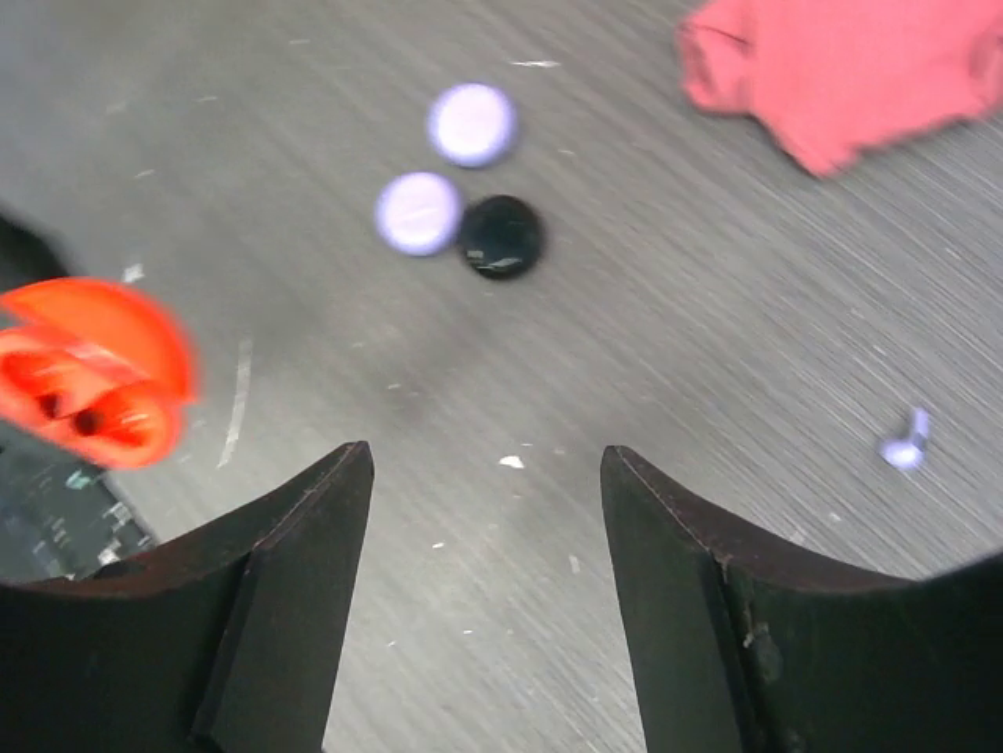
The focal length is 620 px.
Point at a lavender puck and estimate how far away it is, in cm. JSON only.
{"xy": [419, 210], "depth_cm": 35.1}
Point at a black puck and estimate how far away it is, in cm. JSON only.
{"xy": [499, 228], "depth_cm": 34.3}
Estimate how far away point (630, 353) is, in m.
0.342
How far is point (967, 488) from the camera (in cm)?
30.6
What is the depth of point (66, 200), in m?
0.417
